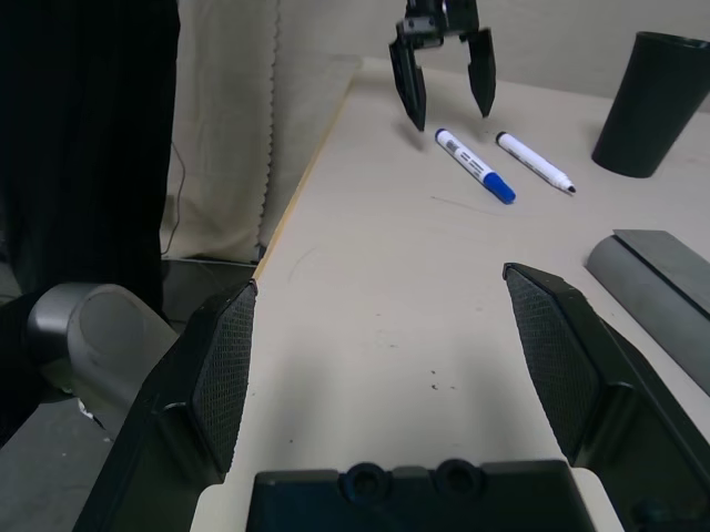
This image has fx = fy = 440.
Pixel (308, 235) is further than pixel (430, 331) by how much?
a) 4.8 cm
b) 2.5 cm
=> a
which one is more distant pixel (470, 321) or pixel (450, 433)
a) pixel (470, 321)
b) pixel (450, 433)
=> a
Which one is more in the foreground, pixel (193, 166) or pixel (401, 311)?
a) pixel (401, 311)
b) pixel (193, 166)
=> a
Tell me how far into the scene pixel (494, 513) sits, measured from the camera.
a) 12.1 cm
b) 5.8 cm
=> b
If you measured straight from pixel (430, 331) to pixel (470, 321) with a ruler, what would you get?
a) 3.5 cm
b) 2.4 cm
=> b
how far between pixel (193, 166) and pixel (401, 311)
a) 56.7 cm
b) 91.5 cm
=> b
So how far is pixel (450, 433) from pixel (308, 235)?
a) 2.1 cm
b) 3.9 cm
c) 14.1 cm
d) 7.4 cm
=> c
